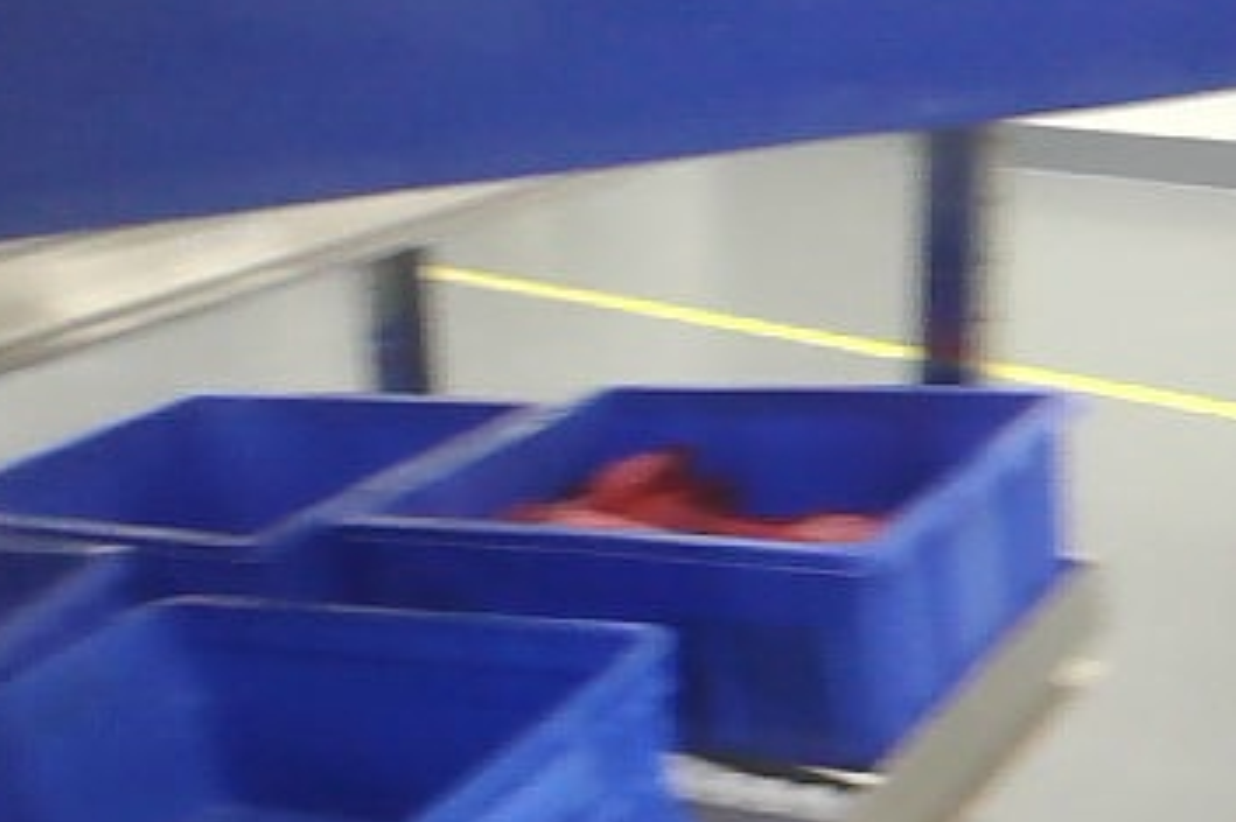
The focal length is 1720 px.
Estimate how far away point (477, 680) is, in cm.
110.3
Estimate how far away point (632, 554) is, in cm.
120.8
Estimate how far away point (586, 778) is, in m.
0.91
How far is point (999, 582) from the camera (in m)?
1.22
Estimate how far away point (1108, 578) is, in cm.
137.0
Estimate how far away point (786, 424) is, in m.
1.52
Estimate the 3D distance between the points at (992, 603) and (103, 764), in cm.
60.3
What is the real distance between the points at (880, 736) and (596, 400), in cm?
52.3
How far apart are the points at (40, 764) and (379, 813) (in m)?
0.22
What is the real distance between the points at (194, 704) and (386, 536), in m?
0.21
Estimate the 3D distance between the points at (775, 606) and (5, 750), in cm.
48.8
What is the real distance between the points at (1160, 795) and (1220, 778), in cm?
6.3
